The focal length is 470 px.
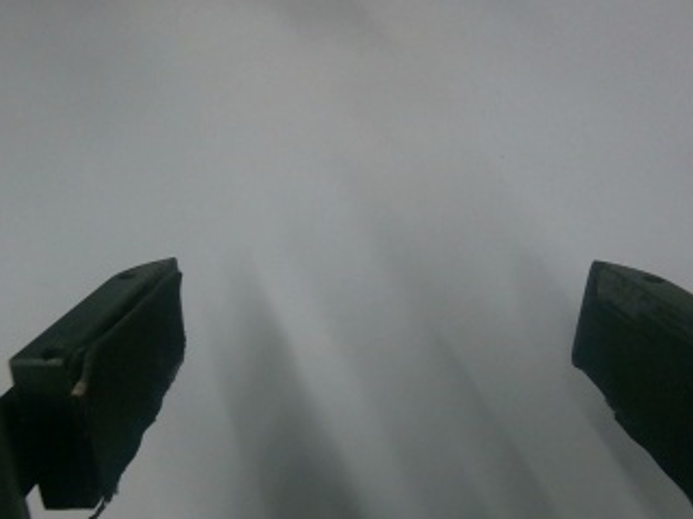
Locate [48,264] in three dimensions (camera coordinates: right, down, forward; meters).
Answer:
(-0.099, 0.002, 0.152)

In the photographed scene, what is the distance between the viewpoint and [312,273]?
14.8 cm

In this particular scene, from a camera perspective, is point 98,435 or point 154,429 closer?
point 98,435

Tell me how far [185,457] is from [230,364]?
0.03m

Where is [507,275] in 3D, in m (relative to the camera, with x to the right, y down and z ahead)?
(0.049, 0.005, 0.145)

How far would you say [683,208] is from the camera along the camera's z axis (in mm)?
156

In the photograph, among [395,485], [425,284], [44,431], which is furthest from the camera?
[425,284]

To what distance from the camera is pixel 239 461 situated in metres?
0.12

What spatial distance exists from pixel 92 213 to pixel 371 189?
9.9 centimetres

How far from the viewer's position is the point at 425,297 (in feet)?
0.47

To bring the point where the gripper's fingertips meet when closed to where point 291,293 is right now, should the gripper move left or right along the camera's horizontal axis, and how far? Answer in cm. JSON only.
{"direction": "left", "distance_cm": 2.2}

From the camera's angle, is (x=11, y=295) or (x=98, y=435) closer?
(x=98, y=435)

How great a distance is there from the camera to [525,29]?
20.6cm

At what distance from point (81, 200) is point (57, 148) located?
3.1cm

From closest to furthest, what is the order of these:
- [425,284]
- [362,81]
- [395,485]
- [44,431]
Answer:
[44,431], [395,485], [425,284], [362,81]

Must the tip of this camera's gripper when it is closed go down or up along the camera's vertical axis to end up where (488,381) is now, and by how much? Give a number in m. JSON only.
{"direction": "down", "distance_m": 0.027}

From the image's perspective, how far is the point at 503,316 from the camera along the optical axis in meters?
0.14

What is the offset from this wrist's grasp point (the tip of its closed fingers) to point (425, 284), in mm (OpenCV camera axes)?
(19, 1, 32)

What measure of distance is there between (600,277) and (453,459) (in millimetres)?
61

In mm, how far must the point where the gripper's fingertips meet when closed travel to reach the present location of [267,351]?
41

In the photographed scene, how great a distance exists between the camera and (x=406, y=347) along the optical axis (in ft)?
0.44

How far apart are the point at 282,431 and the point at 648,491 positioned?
0.09 m

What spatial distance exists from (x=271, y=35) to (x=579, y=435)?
0.637 ft

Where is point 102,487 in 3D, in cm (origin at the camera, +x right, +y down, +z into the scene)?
(-3.3, 3.1, 6.3)

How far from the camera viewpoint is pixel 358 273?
14.7 centimetres

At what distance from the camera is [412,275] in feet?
0.48

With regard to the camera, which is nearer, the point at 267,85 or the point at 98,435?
the point at 98,435
